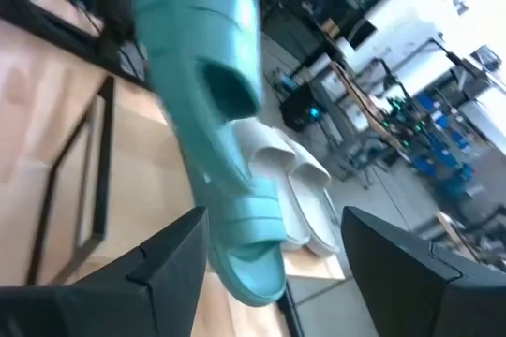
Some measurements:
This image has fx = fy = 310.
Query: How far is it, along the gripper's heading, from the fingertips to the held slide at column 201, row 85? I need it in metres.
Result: I'd say 0.054 metres.
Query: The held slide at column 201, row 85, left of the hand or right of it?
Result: Confirmed: left.
